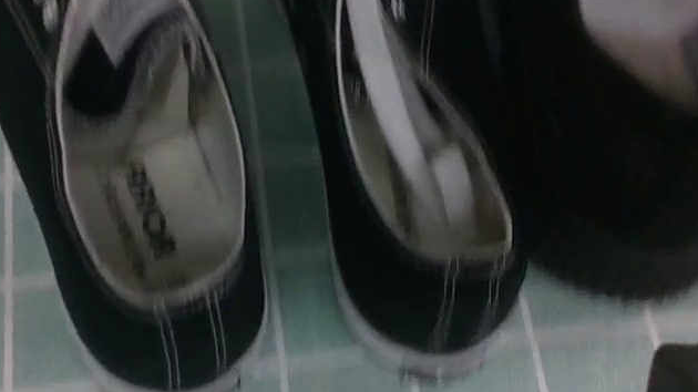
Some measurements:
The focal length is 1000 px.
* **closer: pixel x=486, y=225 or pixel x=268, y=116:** Pixel x=486, y=225
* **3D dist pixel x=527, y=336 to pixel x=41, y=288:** 174 millimetres
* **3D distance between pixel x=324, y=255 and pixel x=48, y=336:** 101 millimetres
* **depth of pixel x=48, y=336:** 344 millimetres
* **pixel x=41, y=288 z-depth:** 352 millimetres
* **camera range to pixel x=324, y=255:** 368 millimetres
